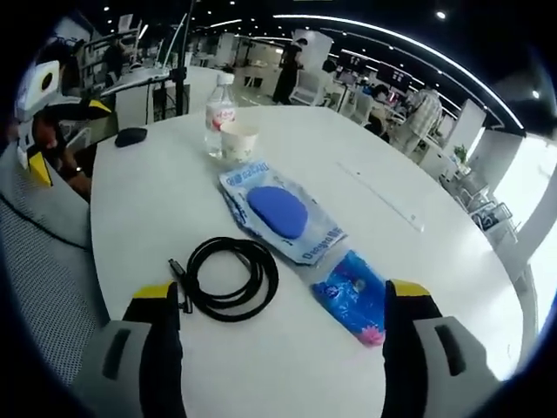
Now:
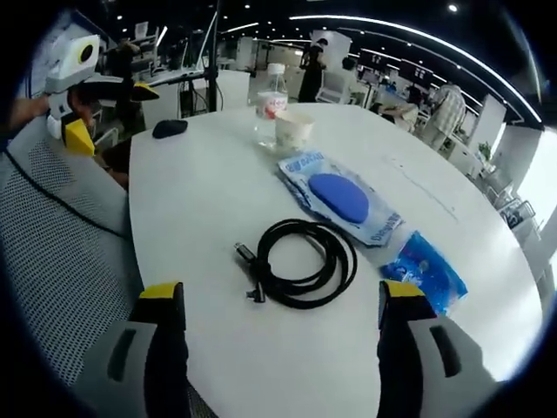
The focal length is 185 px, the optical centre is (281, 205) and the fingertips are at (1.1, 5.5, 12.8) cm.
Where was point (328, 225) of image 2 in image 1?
[258, 242]
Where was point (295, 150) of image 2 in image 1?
[238, 162]
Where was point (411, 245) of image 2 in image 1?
[344, 265]
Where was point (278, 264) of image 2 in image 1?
[205, 280]
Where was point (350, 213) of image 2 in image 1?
[284, 229]
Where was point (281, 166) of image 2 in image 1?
[221, 180]
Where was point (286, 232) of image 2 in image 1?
[216, 249]
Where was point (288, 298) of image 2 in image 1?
[213, 312]
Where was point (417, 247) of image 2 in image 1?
[351, 267]
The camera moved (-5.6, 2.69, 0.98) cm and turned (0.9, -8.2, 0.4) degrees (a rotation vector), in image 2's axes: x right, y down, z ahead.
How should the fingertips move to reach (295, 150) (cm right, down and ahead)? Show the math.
Match in image 1: (238, 162)
Lens distortion: small
Without the rotation = (238, 162) rotated by (-0.9, 8.2, -0.4) degrees = (265, 166)
Disparity in x = 265 − 295 = -30 px
Pixels from centre = 265 − 281 = -16 px
Depth = (focal length × move right − pixels from centre × move ahead) / disparity = (185 × (-5.6) − (-16) × 0.98) / (-30) = (-1036 − (-15.68)) / (-30) = -1020.32 / (-30) = 34.0 cm
Right of the camera ≈ 2.7 cm
Down from the camera ≈ -10.5 cm
Offset = (right, down, depth) − fingertips = (2.7, -10.5, 34.0) − (1.1, 5.5, 12.8) = (1.6, -16.0, 21.2) cm
Between the fingers? no
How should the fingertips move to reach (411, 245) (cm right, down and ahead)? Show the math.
Match in image 1: (344, 265)
Lens distortion: too large to triangulate
Estimated depth ≈ 18.9 cm
Right of the camera ≈ 16.6 cm
Down from the camera ≈ 5.1 cm
Offset = (right, down, depth) − fingertips = (16.6, 5.1, 18.9) − (1.1, 5.5, 12.8) = (15.5, -0.4, 6.1) cm
Between the fingers? no
